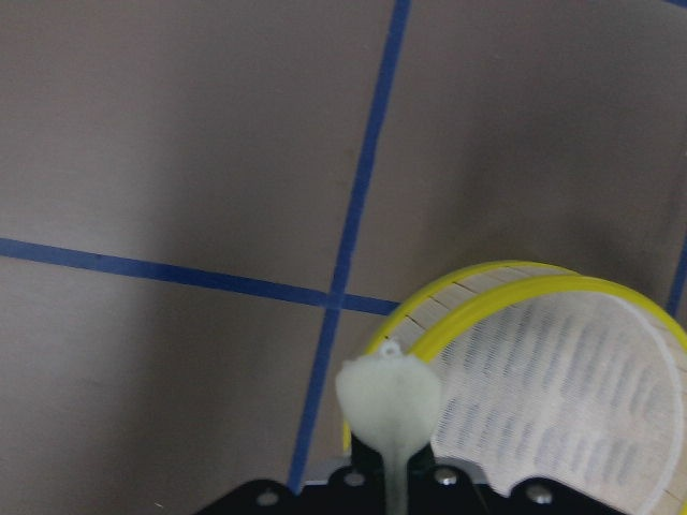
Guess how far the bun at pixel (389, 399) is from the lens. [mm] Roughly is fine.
Approximately 149 mm.
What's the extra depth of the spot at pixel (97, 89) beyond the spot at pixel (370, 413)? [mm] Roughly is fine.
That's about 131 mm.
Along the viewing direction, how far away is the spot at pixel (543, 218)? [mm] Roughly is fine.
Around 330 mm.
